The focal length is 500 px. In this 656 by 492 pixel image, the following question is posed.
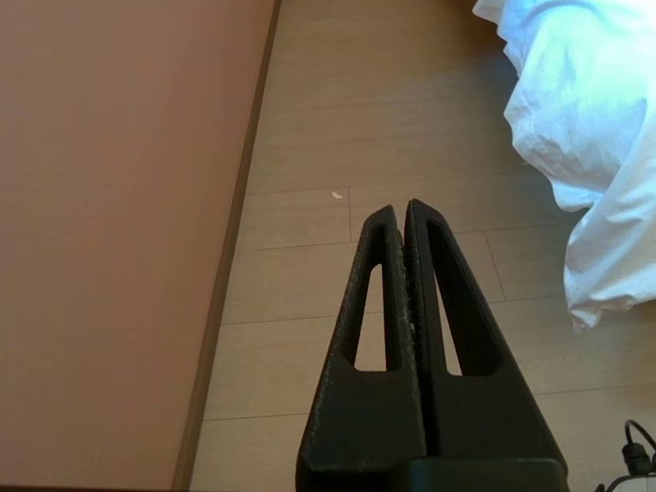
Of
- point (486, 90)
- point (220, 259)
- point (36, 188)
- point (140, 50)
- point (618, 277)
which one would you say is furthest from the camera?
point (486, 90)

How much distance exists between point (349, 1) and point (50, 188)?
1.892 m

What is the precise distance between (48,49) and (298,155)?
2.781 feet

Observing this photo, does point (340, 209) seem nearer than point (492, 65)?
Yes

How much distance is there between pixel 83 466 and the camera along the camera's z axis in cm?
55.1

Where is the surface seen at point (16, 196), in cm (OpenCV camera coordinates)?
(-28.9, -4.6, 48.0)

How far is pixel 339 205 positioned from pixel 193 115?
397 millimetres

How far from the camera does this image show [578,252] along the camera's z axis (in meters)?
0.635

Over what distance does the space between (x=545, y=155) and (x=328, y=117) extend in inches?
34.52

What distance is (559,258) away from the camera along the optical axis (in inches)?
39.40

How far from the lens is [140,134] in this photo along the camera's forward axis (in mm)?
740

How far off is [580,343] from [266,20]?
1.484 meters

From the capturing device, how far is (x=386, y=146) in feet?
4.418

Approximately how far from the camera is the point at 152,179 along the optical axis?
77.1 centimetres

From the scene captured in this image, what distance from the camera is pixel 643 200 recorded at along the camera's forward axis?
0.541 metres

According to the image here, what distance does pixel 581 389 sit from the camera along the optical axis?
31.59 inches

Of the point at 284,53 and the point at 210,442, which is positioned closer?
the point at 210,442

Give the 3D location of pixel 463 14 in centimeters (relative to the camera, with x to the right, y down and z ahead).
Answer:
(52.2, -88.9, 187.7)

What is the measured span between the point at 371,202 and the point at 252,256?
0.310m

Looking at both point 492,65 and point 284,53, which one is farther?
point 284,53

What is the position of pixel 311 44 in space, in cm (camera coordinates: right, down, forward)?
(-5.7, -74.4, 184.1)

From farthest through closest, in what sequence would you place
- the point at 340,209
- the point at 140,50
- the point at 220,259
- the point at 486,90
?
the point at 486,90 → the point at 340,209 → the point at 220,259 → the point at 140,50

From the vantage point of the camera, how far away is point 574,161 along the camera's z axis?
0.641 m
